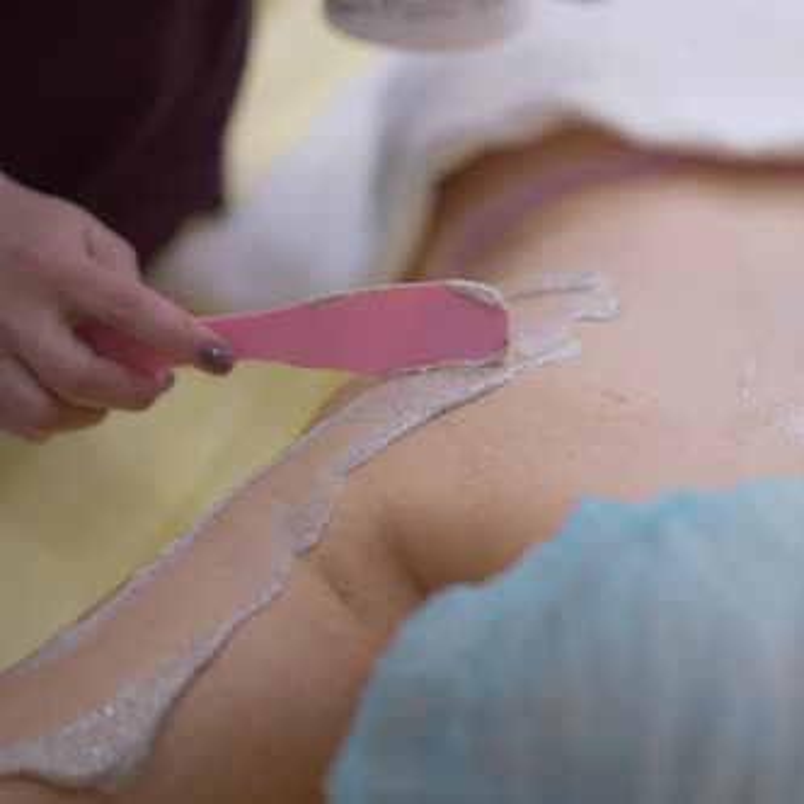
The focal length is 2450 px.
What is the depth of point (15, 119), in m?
1.22
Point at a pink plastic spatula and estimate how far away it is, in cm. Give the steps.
Location: (349, 332)
Edge pixels: (93, 347), (509, 323)
Size in pixels = √((509 − 93)² + (347 − 323)²) = 417 px
True size ≈ 17.5 cm
Distance = focal length × true size / size in pixels = 2450 × 17.5 / 417 = 102.8 cm
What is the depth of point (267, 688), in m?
0.92
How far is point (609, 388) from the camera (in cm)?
98.7
